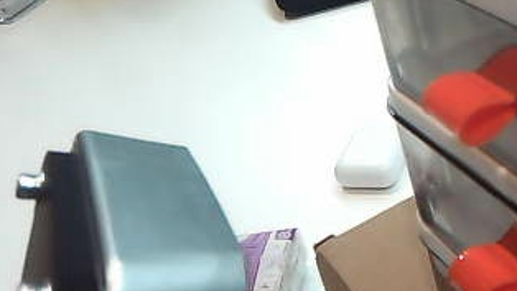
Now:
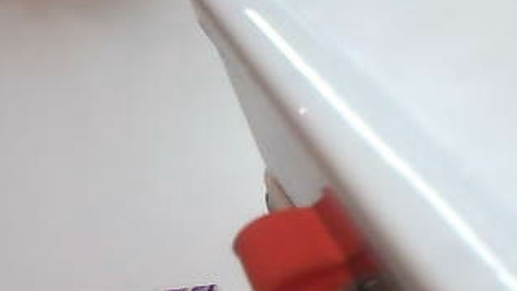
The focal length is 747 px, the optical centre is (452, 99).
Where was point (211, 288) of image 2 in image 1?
[294, 231]
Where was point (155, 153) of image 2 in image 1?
[217, 131]
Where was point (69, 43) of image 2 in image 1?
[122, 40]
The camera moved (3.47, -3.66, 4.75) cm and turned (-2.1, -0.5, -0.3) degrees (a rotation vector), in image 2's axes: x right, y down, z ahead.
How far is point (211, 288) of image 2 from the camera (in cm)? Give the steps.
Same point in image 1: (294, 231)
Lens distortion: small
With the camera's turn undone = (294, 231) rotated by (2.1, 0.5, 0.3) degrees = (301, 202)
Disparity in x = 301 − 211 = 90 px
Pixels from centre = 301 − 452 = -151 px
Depth = (focal length × move right − pixels from centre × move ahead) / disparity = (747 × 3.47 − (-151) × 4.75) / 90 = (2592.09 − (-717.25)) / 90 = 3309.34 / 90 = 36.8 cm
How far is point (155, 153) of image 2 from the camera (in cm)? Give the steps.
Same point in image 1: (217, 131)
Lens distortion: small
With the camera's turn undone = (217, 131) rotated by (2.1, 0.5, 0.3) degrees = (224, 102)
Disparity in x = 224 − 155 = 69 px
Pixels from centre = 224 − 452 = -228 px
Depth = (focal length × move right − pixels from centre × move ahead) / disparity = (747 × 3.47 − (-228) × 4.75) / 69 = (2592.09 − (-1083)) / 69 = 3675.09 / 69 = 53.3 cm
